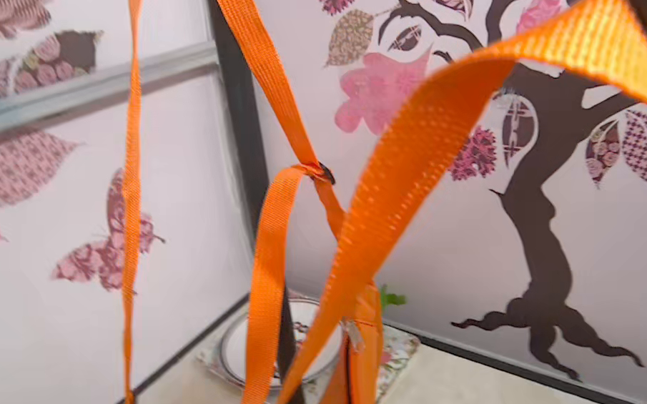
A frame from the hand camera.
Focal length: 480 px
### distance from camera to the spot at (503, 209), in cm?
67.3

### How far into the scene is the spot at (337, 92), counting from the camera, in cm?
75.1

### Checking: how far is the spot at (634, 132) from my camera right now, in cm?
55.6

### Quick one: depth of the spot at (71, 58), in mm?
629

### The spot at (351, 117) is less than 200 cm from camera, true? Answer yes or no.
yes

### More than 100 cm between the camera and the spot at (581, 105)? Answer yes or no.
no

